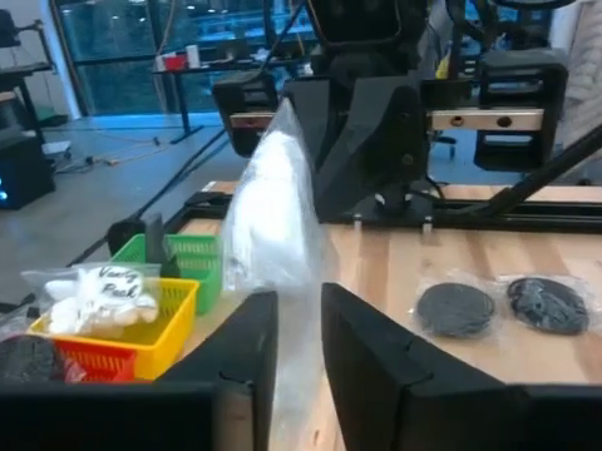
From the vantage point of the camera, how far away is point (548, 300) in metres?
0.47

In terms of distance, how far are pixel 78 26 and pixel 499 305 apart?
579.2 centimetres

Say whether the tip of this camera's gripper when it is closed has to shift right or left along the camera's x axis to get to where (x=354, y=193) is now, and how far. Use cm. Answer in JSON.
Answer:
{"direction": "right", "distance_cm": 2.3}

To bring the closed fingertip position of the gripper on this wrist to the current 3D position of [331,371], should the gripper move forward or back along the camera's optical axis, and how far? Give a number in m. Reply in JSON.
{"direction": "back", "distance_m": 0.017}

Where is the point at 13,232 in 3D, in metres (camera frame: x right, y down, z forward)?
(-2.089, 0.049, 2.761)

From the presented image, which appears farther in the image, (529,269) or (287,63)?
(287,63)

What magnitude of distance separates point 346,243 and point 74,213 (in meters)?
2.99

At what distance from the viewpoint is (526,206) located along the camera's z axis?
0.66 m

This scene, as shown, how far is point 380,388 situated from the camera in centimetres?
6.7

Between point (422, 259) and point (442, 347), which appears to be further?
point (422, 259)

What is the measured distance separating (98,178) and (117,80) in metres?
1.93

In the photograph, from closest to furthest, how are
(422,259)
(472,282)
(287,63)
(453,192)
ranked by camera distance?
(472,282)
(422,259)
(453,192)
(287,63)

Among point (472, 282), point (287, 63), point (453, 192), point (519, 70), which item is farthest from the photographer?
point (287, 63)

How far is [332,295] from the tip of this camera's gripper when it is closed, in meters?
0.01

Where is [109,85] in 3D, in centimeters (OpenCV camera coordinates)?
(-246.3, -180.1, 502.7)

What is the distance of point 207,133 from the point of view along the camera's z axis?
4.74m

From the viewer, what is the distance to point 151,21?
4.62 meters

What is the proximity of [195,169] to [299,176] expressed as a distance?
3.70 meters

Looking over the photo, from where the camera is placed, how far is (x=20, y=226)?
286.8 cm

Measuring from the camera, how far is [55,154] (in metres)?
4.01

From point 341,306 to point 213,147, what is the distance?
14.287ft

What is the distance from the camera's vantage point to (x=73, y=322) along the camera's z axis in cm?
39.3

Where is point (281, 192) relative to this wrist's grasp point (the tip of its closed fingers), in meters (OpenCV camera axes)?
(-0.007, -0.030, 0.014)

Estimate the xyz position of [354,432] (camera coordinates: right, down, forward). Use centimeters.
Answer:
(1.0, 4.1, 8.0)

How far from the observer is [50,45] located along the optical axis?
14.907 feet

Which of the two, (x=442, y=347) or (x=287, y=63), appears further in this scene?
(x=287, y=63)

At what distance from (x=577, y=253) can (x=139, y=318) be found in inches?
22.30
